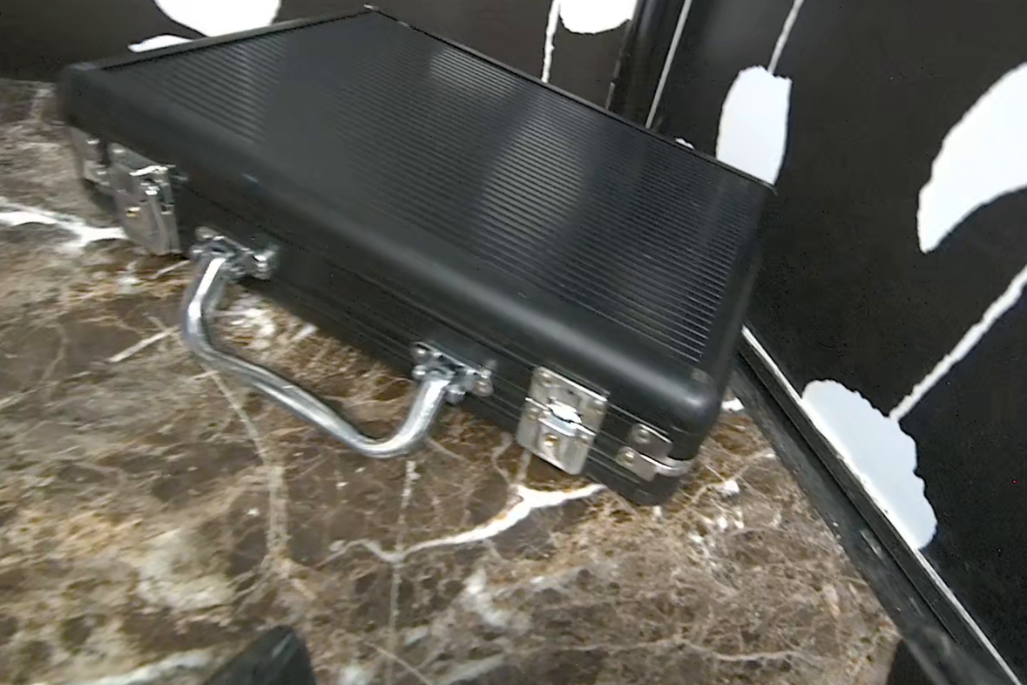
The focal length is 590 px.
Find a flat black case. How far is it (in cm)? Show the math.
Pixel: (470, 204)
Edge pixels: (56, 92), (725, 388)
Size in pixels = sqrt((725 - 56)^2 + (388 - 92)^2) = 732 px
Physical size: about 29.0 cm
Distance from the camera = focal length * physical size / size in pixels = 590 * 29.0 / 732 = 23.4 cm
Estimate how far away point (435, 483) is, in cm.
22.3
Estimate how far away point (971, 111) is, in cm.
28.9
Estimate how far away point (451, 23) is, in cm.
44.0
